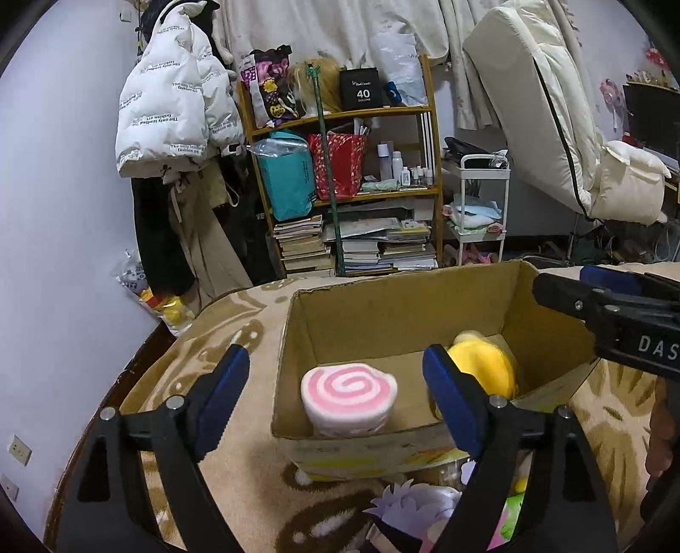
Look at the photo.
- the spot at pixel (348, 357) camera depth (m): 0.287
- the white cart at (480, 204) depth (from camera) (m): 0.891
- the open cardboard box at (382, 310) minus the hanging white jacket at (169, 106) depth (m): -0.244
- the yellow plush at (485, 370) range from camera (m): 0.198
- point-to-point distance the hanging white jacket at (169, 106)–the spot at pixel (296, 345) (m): 0.730
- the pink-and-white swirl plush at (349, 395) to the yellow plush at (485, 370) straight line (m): 0.124
